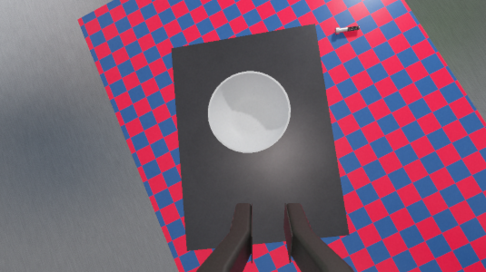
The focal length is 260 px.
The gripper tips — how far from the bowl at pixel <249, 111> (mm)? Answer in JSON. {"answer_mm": 324}
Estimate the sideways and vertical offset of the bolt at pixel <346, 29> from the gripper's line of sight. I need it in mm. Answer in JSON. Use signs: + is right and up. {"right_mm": 159, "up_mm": 122}
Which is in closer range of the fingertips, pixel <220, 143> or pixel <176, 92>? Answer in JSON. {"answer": "pixel <220, 143>"}
